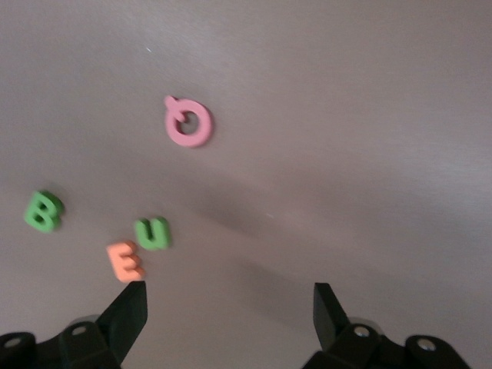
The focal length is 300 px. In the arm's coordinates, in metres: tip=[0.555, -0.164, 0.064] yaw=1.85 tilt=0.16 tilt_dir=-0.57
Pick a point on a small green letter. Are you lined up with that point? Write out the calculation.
Small green letter: pixel (44, 209)
Spot straight below the gripper: (246, 249)
Gap right in the picture ≈ -0.166 m
Gap up in the picture ≈ 0.031 m
Picture right, in the arm's axes = (cos(yaw), sin(yaw)) = (cos(1.85), sin(1.85)) = (-0.276, 0.961)
Picture up, in the arm's axes = (-sin(yaw), cos(yaw)) = (-0.961, -0.276)
Move = gap right * picture right + gap up * picture up = -0.166 * (-0.276, 0.961) + 0.031 * (-0.961, -0.276) = (0.016, -0.168) m
Goal = tip + move = (0.555, -0.164) + (0.016, -0.168) = (0.571, -0.332) m
Distance to move = sqrt(0.016^2 + (-0.168)^2) = 0.169 m
Lined up (within 0.02 m)? 0.169 >= 0.02, so no
